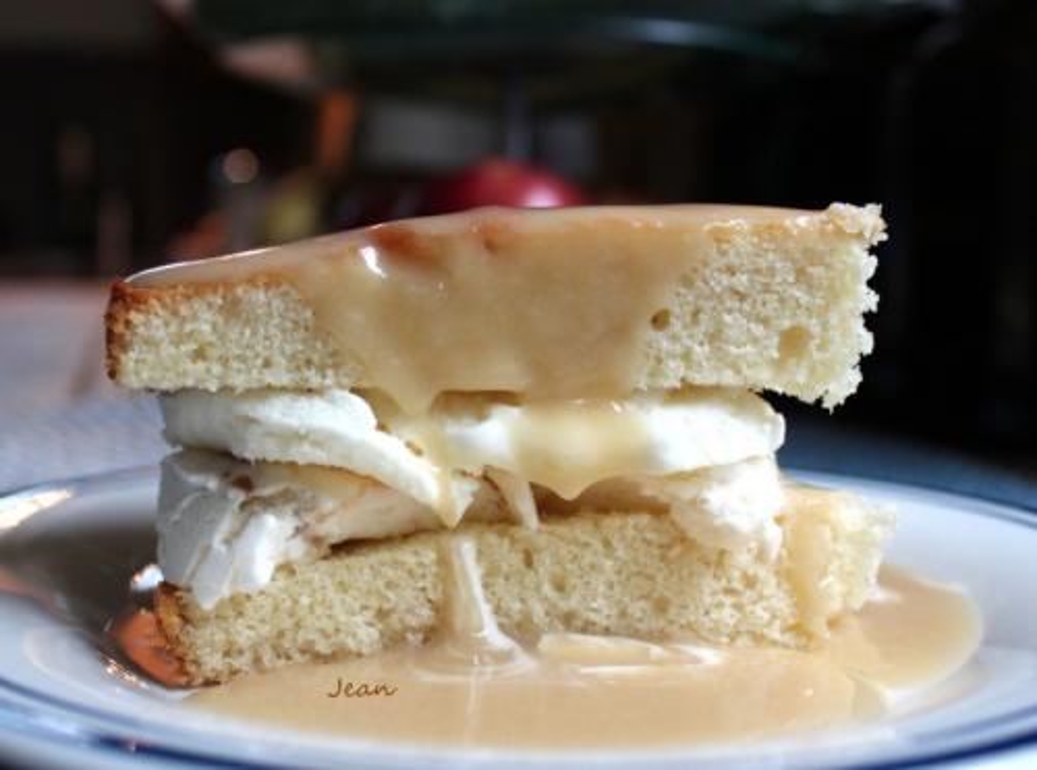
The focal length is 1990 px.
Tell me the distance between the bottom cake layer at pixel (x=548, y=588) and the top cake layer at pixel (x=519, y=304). 40 mm
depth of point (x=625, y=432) 263 mm
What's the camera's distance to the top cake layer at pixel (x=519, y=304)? 257 mm
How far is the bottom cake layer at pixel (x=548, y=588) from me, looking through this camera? 269 mm
